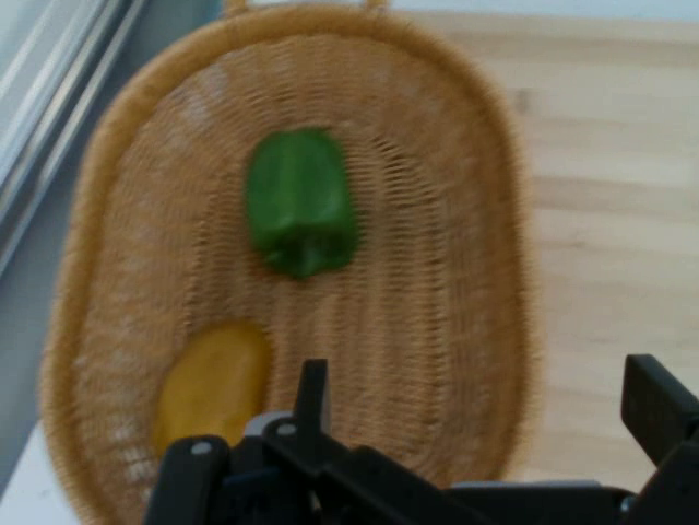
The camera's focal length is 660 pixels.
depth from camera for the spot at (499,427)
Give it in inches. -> 13.4 inches
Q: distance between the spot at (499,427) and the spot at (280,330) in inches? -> 5.8 inches
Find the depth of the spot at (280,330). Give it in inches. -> 16.4 inches
